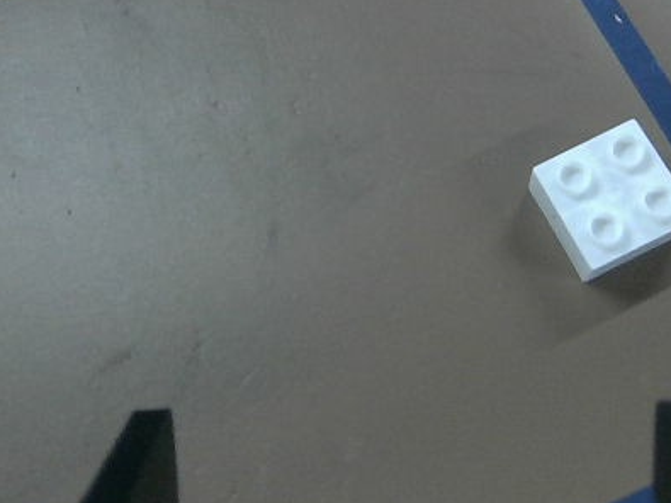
State whether the block at [610, 199] appears left or right of the gripper.
A) right
B) left
A) right
find the forward offset of the block at [610, 199] from the fingertips along the gripper's axis
A) 320 mm
B) 54 mm
C) 98 mm
D) 177 mm
B) 54 mm
